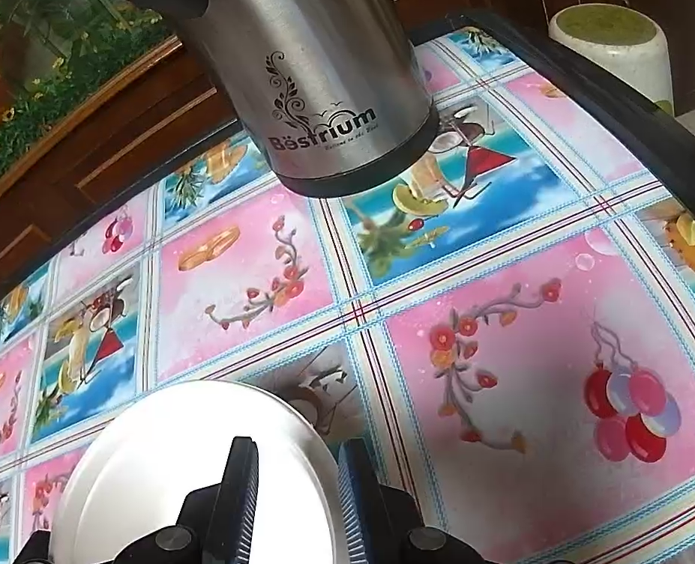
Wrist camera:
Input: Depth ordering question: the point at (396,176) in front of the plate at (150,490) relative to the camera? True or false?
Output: false
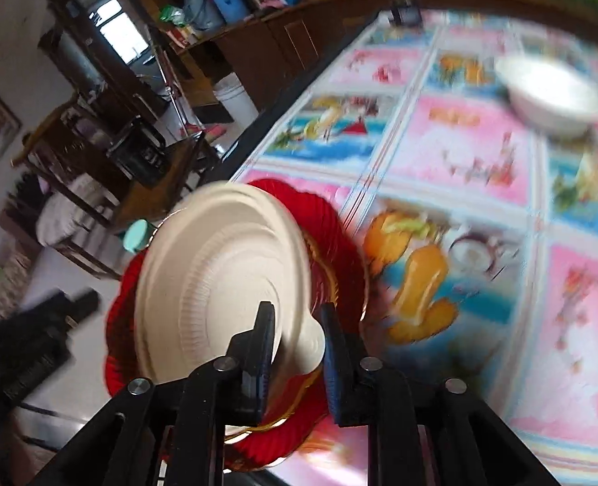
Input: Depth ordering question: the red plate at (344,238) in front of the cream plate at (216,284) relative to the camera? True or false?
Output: true
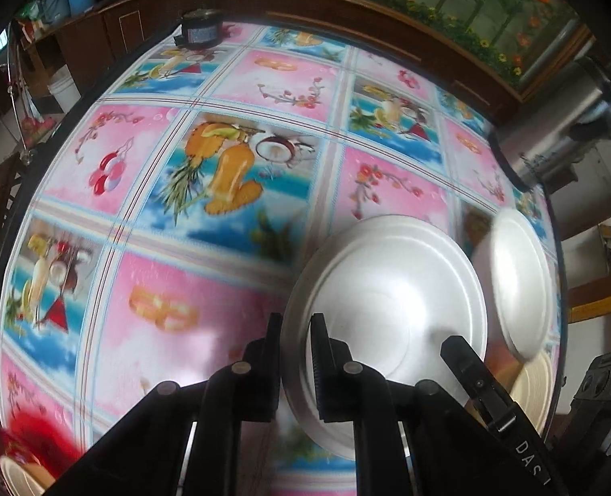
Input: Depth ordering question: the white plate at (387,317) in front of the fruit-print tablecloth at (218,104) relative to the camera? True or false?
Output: true
